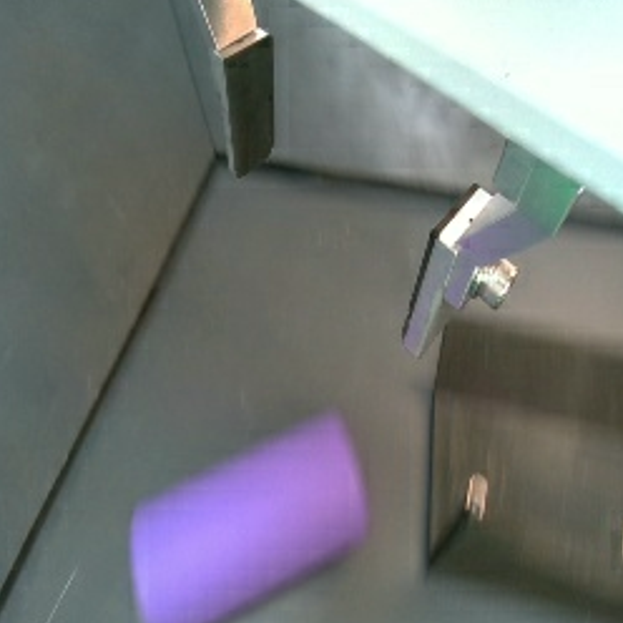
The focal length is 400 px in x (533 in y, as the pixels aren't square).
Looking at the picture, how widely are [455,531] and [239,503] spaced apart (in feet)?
0.300

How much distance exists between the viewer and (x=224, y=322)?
27.9cm

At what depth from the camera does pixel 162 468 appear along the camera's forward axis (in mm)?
229

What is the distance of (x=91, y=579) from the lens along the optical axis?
7.93 inches

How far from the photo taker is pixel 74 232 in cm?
25.1

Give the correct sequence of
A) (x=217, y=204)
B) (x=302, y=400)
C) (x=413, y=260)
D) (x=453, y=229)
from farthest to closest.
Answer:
(x=217, y=204)
(x=413, y=260)
(x=302, y=400)
(x=453, y=229)

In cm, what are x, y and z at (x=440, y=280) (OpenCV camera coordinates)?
(3.9, -0.7, 12.1)

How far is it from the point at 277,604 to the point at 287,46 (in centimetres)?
31.7

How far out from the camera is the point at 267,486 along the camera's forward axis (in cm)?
17.6

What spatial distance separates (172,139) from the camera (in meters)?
0.325

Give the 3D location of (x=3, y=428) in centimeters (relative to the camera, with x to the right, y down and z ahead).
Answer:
(-16.6, 4.7, 20.5)

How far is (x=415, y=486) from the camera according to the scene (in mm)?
224

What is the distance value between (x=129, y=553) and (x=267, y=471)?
93mm

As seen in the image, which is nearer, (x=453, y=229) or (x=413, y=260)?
(x=453, y=229)

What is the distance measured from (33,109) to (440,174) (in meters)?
0.298

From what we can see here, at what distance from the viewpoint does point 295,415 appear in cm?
24.5

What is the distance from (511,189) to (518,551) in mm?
113

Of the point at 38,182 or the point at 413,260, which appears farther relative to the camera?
the point at 413,260

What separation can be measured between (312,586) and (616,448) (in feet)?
0.594

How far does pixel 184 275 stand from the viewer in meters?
0.300

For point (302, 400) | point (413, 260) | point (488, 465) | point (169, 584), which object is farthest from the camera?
point (413, 260)

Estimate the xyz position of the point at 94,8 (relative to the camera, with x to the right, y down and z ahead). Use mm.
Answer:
(-165, -172, 291)

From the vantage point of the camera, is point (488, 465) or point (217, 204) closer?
point (488, 465)
